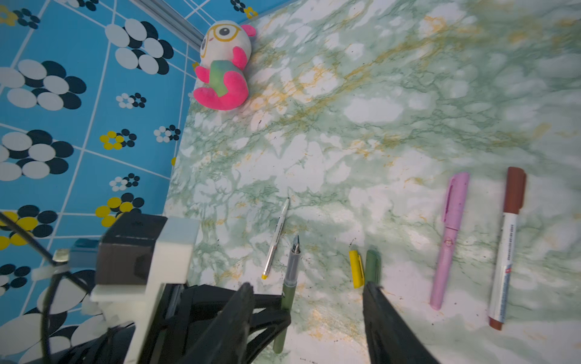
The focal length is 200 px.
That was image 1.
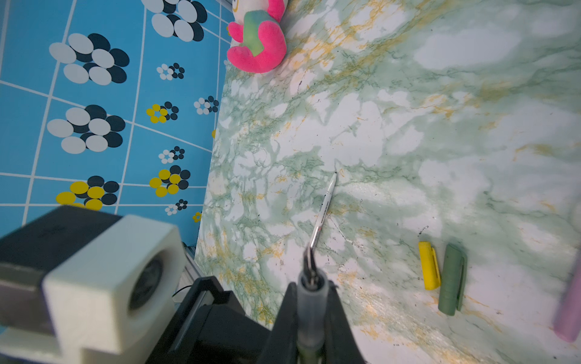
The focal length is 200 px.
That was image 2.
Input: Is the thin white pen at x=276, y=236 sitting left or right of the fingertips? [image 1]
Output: Left, as far as I can tell.
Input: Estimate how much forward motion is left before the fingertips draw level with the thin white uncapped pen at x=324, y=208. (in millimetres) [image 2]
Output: That'd be 176 millimeters.
